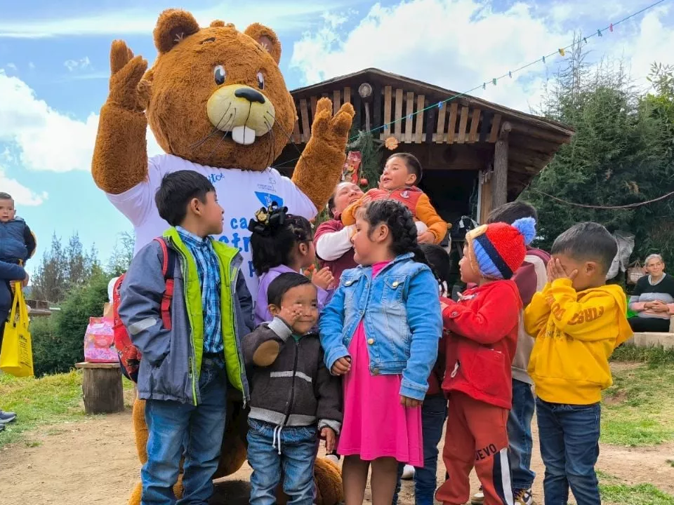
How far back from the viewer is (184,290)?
8.34ft

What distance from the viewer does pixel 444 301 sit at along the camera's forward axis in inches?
121

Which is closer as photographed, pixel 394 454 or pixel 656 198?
pixel 394 454

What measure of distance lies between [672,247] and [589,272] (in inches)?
480

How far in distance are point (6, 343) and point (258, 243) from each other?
322cm

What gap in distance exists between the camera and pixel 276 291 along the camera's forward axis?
2.70 meters

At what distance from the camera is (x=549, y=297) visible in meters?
2.71

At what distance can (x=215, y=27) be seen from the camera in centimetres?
342

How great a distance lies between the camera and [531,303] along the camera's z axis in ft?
9.30

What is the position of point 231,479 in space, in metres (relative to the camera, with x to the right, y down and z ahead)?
(-0.64, 1.38, 3.68)

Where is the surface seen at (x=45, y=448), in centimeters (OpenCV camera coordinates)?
(-229, 154, 475)

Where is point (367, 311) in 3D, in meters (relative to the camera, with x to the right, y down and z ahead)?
(0.13, 0.26, 2.65)

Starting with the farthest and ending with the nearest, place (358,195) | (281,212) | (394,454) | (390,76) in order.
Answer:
(390,76) → (358,195) → (281,212) → (394,454)

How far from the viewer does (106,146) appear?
2.82 m

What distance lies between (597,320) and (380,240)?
998 millimetres

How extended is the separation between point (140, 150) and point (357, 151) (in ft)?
18.3

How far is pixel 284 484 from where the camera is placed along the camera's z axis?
2625 millimetres

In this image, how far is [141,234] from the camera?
306 centimetres

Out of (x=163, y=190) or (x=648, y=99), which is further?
(x=648, y=99)

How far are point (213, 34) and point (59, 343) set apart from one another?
1020cm

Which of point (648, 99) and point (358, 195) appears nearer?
point (358, 195)

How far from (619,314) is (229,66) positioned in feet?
7.44

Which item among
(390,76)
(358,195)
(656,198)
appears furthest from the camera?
(656,198)
